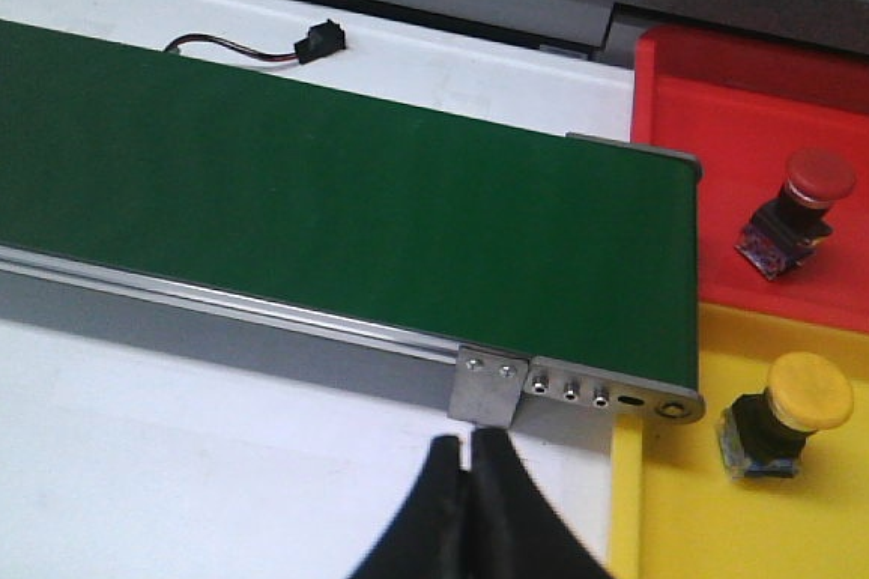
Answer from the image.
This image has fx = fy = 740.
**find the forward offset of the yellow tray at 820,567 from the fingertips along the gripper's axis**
About 19.1cm.

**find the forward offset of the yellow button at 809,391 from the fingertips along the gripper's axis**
About 19.6cm.

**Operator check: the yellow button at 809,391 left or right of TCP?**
Pretty sure it's right.

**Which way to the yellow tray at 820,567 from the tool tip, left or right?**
The answer is right.

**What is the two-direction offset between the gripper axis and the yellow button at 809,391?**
Move 14.9cm to the right and 8.8cm down.

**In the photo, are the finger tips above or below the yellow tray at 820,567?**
The finger tips appear above the yellow tray at 820,567 in the photo.

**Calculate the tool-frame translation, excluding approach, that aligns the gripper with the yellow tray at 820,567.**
Move 16.6cm to the right and 18.0cm down.

